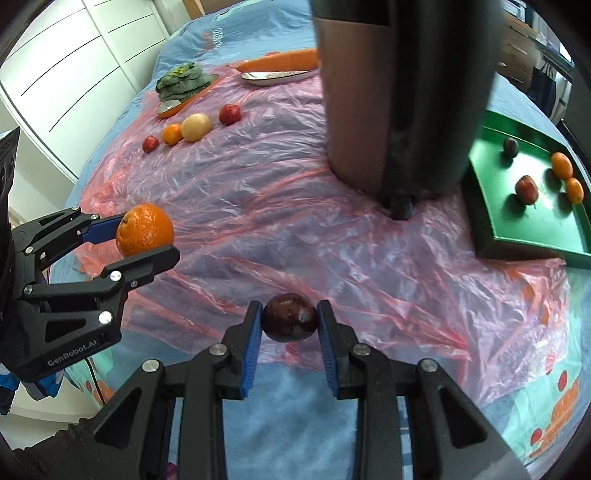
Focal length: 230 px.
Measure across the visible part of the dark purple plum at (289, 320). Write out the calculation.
Real size ≈ 2.6 cm
Opposite edges: (289, 292), (289, 342)
Apparent size = 342 - 292 = 50 px
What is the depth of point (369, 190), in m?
0.194
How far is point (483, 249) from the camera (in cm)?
13.4
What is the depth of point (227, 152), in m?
0.260
